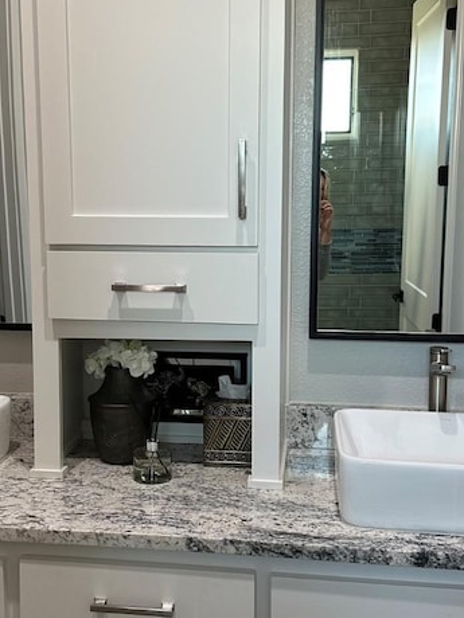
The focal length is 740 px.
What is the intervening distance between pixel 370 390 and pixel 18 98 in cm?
108

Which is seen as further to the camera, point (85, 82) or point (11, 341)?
point (11, 341)

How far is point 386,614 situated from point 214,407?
562mm

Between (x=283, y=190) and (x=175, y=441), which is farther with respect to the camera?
(x=175, y=441)

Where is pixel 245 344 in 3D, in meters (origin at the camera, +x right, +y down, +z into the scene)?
(0.03, 0.08, 1.76)

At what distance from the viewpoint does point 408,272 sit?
172cm

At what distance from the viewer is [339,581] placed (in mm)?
1323

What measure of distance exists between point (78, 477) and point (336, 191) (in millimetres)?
864

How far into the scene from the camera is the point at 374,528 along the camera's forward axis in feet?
4.44

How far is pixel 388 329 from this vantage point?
5.73 ft

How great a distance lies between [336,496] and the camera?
4.96 ft

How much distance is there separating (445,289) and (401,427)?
0.33m

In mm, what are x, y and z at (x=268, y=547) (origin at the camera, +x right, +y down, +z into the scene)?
(63, 417, 1307)

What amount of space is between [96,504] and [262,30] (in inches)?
38.5

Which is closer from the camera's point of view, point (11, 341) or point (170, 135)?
point (170, 135)

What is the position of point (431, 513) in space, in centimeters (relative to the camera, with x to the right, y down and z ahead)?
(35, 36, 134)

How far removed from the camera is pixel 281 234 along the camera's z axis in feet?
4.93

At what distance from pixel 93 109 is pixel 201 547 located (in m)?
0.86

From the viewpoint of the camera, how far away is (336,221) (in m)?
1.72

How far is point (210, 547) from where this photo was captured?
132 centimetres

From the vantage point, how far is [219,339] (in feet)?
5.01
